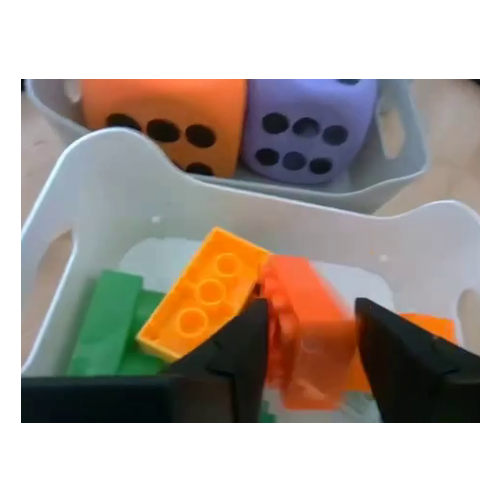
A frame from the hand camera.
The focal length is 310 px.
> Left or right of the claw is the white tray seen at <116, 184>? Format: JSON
{"result": "left"}
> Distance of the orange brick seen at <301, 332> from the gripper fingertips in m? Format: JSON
{"result_m": 0.017}
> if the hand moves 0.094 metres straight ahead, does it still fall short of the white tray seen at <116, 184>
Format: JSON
{"result": false}
